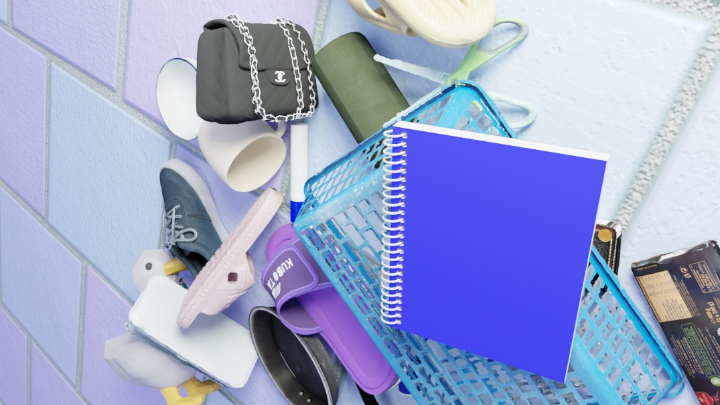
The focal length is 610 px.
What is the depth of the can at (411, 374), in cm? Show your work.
Edges: (414, 354), (404, 394)
Actual span across the view ~ 5.2 cm
Apparent span = sqrt((414 - 404)**2 + (394 - 354)**2) = 41 px
Depth = focal length * actual span / apparent span = 610 * 5.2 / 41 = 77.4 cm
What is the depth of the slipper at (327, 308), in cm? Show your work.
Edges: (269, 238), (377, 395)
Actual span across the view ~ 24.1 cm
Apparent span = sqrt((377 - 269)**2 + (395 - 238)**2) = 191 px
Depth = focal length * actual span / apparent span = 610 * 24.1 / 191 = 77.0 cm
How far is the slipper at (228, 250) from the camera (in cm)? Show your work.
Edges: (277, 191), (179, 326)
Actual span across the view ~ 23.4 cm
Apparent span = sqrt((277 - 179)**2 + (326 - 191)**2) = 167 px
Depth = focal length * actual span / apparent span = 610 * 23.4 / 167 = 85.5 cm
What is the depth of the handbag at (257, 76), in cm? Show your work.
Edges: (196, 75), (315, 76)
Actual span across the view ~ 14.2 cm
Apparent span = sqrt((315 - 196)**2 + (76 - 75)**2) = 119 px
Depth = focal length * actual span / apparent span = 610 * 14.2 / 119 = 72.8 cm
